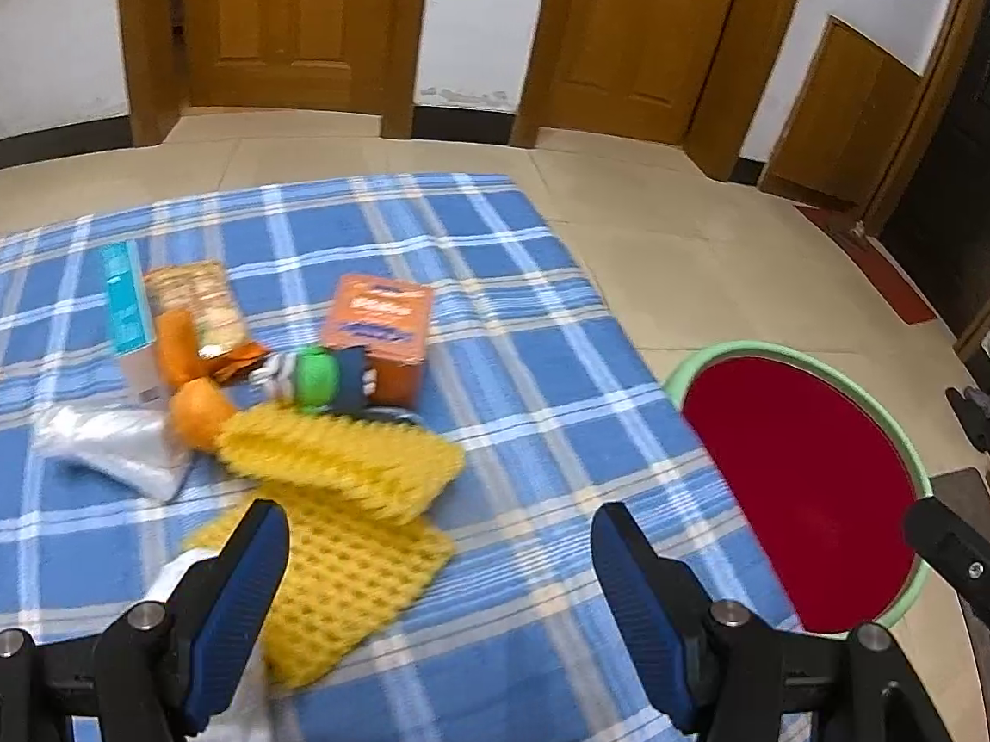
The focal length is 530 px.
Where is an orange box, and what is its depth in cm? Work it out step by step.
Position in the image: (382, 316)
Edge pixels: (321, 332), (425, 347)
Apparent size = sqrt((425 - 321)**2 + (347 - 332)**2) = 105 px
Real size ~ 4.5 cm
Distance from the camera = focal length * real size / apparent size = 530 * 4.5 / 105 = 22.7 cm
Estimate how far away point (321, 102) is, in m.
1.762
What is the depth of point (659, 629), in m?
0.076
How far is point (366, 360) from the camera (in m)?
0.218
